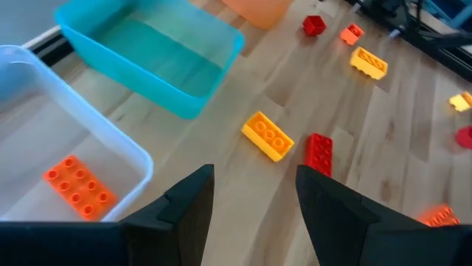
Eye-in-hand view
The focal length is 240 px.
Q: After mirroring the image top-to-bottom, which would appear higher, the yellow block at x=369, y=63 or the orange-red block at x=74, y=182?
A: the orange-red block
Q: Loading items starting from the right side of the image, is the orange-red block at x=74, y=182 loaded after or before the yellow block at x=369, y=63?
A: after
Q: Which of the orange-red block at x=74, y=182 or the yellow block at x=369, y=63 leaves more empty space between itself and the top of the image?
A: the orange-red block
Q: Tracing a straight line with your finger from the yellow block at x=369, y=63 toward the yellow-orange block at x=261, y=130, do you move right or left?
A: left
Q: Sweeping the orange-red block at x=74, y=182 closer to the yellow-orange block at x=261, y=130: fingers go on which side of the orange-red block at x=74, y=182, right or left, in the camera view?
A: left
Q: Moving the orange-red block at x=74, y=182 and the yellow block at x=369, y=63 only sideways so that one eclipses the other as seen from the camera, which does the eclipsing, the orange-red block at x=74, y=182 or the yellow block at x=369, y=63?
A: the orange-red block
